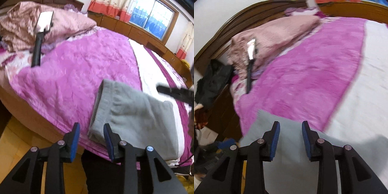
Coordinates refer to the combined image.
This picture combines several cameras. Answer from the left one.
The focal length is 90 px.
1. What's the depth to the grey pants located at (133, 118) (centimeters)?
17.4 centimeters
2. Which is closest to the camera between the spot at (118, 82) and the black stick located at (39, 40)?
the spot at (118, 82)
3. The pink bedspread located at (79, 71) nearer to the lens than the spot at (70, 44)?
yes
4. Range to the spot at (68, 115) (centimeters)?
16.7 centimeters
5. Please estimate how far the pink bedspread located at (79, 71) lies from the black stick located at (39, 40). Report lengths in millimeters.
216 millimeters
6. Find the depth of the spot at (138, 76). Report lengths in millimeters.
386 millimeters
